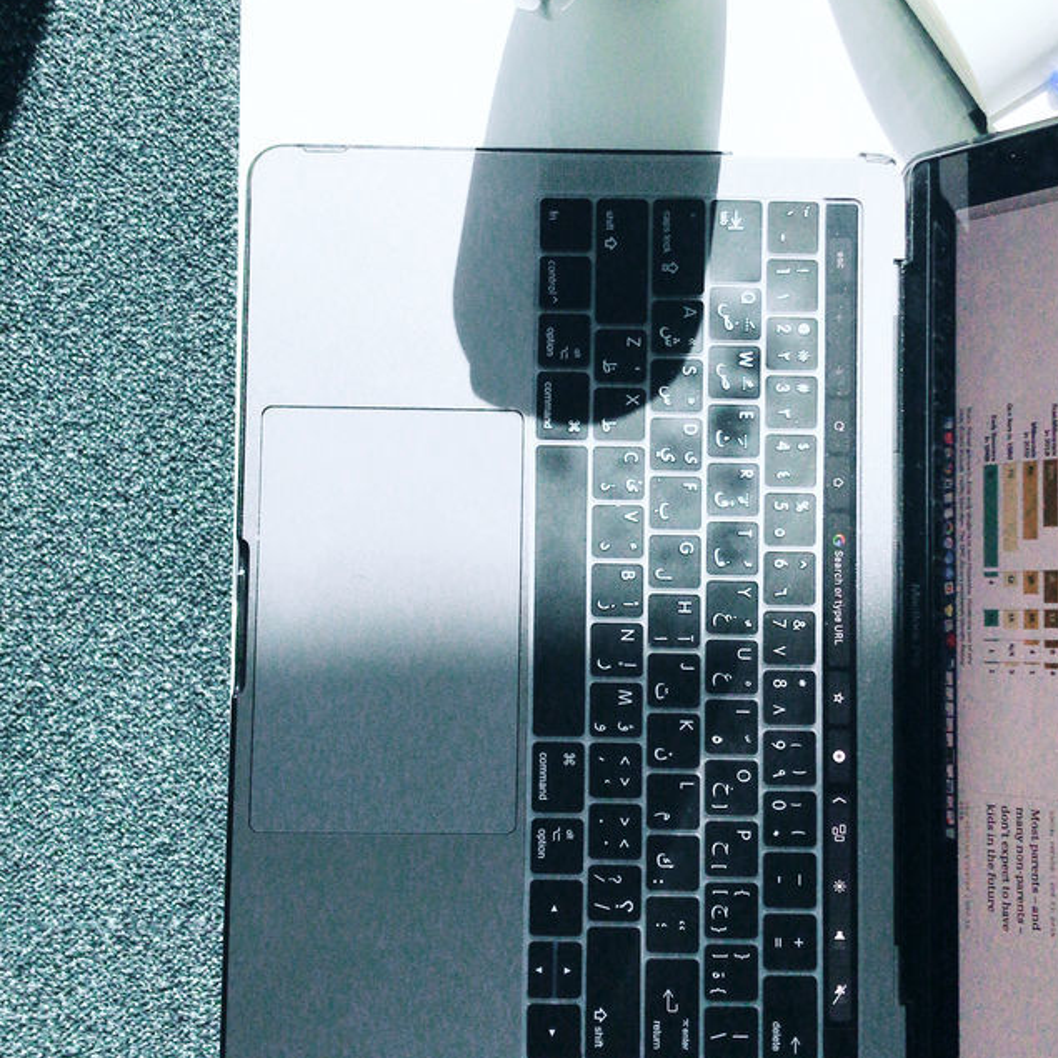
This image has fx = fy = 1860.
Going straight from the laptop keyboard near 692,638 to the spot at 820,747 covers 53 millimetres.
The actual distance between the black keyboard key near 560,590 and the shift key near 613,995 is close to 128 millimetres.
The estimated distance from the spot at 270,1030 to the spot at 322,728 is 96 millimetres.
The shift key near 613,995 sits 580 millimetres from the camera.
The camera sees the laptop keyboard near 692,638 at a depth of 589 millimetres.
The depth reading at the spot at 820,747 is 586 millimetres.
